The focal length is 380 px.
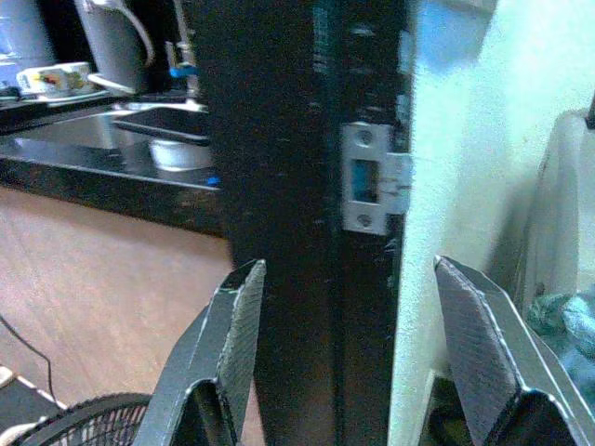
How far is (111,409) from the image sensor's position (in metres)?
0.44

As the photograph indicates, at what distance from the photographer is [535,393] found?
0.206ft

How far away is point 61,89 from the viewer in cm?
96.4

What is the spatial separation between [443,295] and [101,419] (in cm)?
46.9

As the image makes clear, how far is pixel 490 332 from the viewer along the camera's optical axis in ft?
0.25

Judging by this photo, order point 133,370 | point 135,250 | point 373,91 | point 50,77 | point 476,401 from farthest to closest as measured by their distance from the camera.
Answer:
point 50,77 → point 133,370 → point 135,250 → point 373,91 → point 476,401

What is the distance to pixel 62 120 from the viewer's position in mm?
849

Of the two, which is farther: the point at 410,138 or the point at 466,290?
the point at 410,138

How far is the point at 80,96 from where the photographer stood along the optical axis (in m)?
0.97

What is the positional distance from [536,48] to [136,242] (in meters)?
0.71

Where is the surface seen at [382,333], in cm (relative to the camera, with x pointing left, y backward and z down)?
(-6.3, -28.4, 8.4)

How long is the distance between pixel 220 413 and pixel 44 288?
0.87 meters

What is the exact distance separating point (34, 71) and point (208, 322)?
3.769ft

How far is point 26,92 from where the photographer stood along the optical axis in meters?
0.93

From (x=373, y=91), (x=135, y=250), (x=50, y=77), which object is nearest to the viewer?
(x=373, y=91)

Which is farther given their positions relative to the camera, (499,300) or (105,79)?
(105,79)

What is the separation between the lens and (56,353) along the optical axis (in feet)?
2.88

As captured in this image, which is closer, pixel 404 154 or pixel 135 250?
pixel 404 154

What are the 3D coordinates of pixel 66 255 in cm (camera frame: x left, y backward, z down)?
(40.7, -65.9, 5.8)

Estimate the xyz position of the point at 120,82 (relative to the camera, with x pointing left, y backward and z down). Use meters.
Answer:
(0.461, -0.971, -0.361)

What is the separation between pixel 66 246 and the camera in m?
0.65

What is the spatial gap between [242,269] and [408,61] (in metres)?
0.16

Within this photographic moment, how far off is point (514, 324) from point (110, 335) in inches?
30.27
